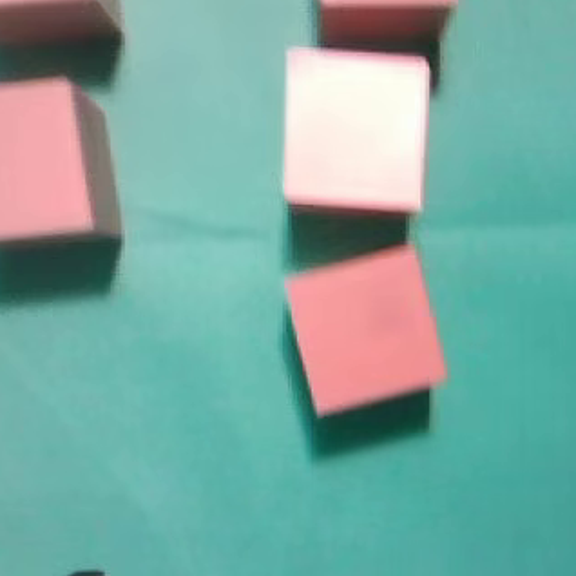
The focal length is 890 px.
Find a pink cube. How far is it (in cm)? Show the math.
Location: (22, 149)
Edges: (14, 84), (35, 240)
Apparent size = √((35 − 14)² + (240 − 84)²) = 157 px
Actual size ≈ 3.2 cm
Distance from the camera = focal length × actual size ÷ apparent size = 890 × 3.2 ÷ 157 = 18.1 cm
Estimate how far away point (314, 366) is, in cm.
19.5
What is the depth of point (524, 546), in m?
0.230
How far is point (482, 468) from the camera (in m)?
0.228
